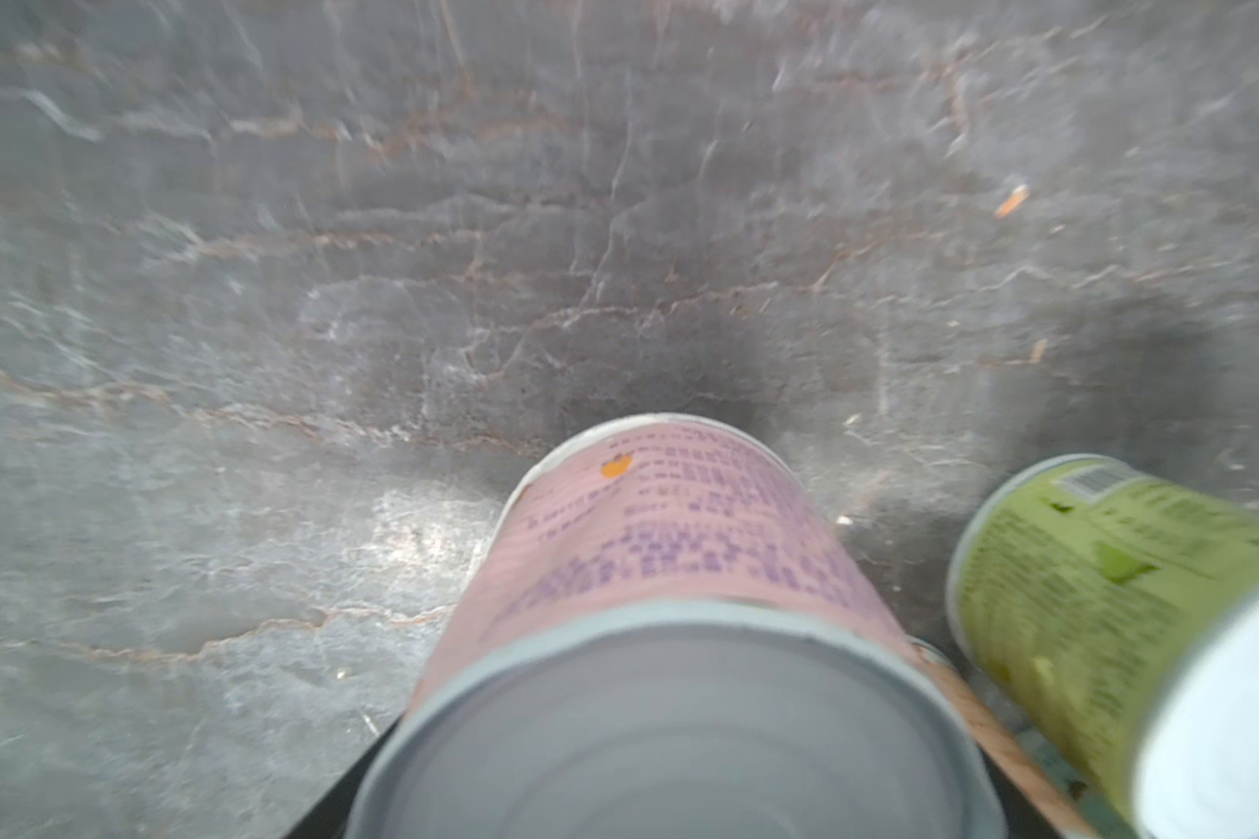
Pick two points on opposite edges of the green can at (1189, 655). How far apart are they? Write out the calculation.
Real size ≈ 6.8 cm
Opposite edges: (1129, 820), (1244, 508)
Apparent size = √((1244 - 1129)² + (820 - 508)²) = 333 px
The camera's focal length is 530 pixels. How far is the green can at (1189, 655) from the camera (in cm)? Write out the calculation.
Distance = focal length · real size / apparent size = 530 · 6.8 / 333 = 10.8 cm
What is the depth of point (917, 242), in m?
0.14
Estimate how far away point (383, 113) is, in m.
0.11
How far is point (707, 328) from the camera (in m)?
0.13
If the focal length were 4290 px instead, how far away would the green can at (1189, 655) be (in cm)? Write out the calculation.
Distance = focal length · real size / apparent size = 4290 · 6.8 / 333 = 87.6 cm
